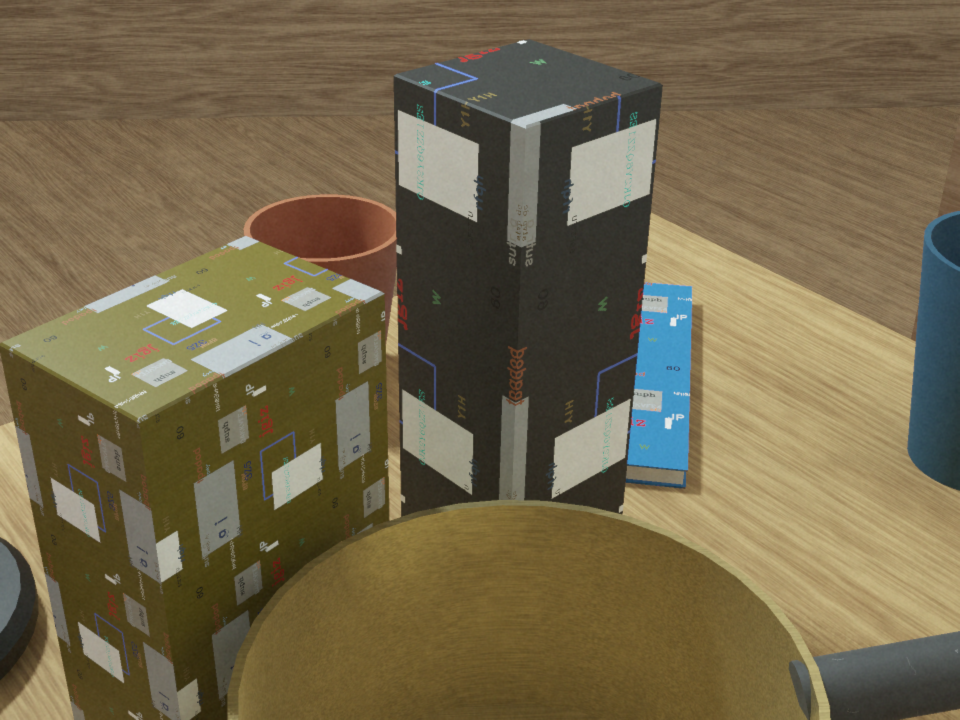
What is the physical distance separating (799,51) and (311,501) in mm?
3542

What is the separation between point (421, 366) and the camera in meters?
0.51

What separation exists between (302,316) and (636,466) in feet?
0.82

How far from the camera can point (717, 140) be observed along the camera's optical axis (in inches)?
140.11

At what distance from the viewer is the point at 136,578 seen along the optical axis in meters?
0.39

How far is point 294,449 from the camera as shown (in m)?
0.41

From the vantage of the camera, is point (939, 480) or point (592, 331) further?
point (939, 480)

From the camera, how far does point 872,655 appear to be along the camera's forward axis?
37.6 centimetres

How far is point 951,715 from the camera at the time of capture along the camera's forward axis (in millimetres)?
487

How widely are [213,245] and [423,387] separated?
2510 mm

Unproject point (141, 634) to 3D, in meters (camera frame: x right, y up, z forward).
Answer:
(-0.106, -0.086, 0.401)

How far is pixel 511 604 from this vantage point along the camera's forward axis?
46.0 cm

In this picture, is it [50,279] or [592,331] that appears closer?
[592,331]

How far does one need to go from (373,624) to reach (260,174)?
2.96m

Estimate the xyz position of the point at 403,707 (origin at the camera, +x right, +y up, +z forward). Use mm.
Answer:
(-28, -127, 469)

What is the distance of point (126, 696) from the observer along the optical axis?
0.43 meters

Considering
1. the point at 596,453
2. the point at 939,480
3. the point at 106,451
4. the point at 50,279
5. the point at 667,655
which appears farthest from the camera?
the point at 50,279
